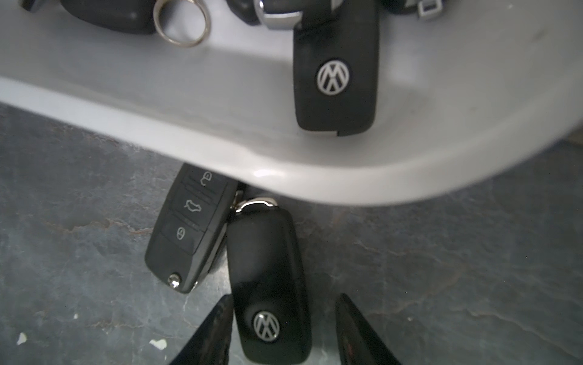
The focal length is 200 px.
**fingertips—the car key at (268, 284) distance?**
1.3 cm

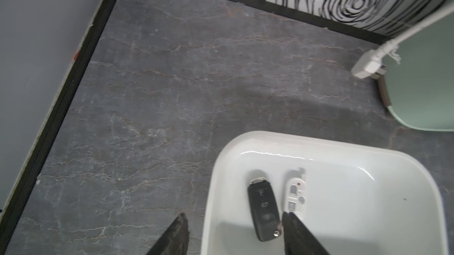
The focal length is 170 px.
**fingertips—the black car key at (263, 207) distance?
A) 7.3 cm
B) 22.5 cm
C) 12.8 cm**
C

